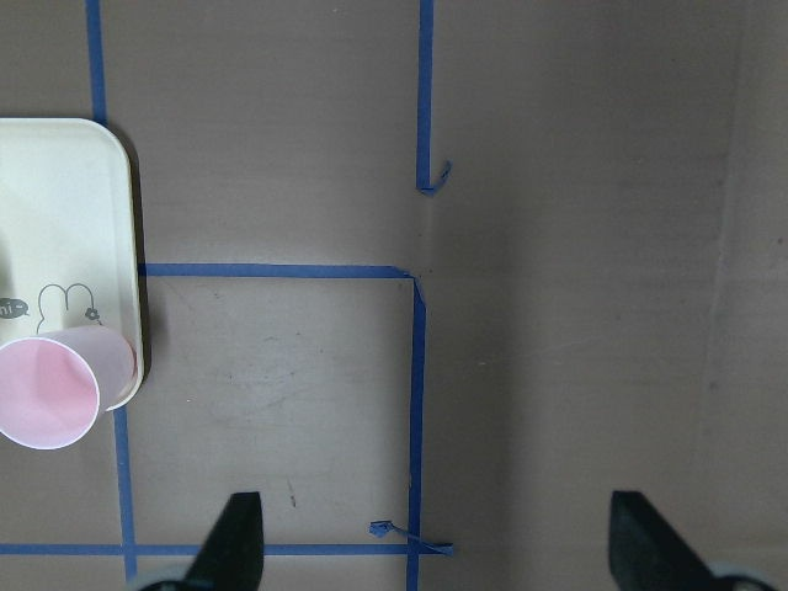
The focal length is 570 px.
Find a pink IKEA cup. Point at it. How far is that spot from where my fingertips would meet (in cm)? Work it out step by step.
Where the fingertips would meet: at (441, 502), depth ≈ 16.0 cm
Pink IKEA cup: at (62, 378), depth ≈ 44.1 cm
Ahead = object depth − fingertip depth = 44.1 − 16.0 = 28.1 cm
Right of the fingertips ≈ -27.2 cm
Down from the fingertips ≈ 0.5 cm
Total distance = √(ahead² + right² + down²) = √(28.1² + (-27.2)² + 0.5²) = 39.1 cm
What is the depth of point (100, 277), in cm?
44.0
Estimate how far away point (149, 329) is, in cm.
45.1
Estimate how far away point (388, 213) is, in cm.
43.9
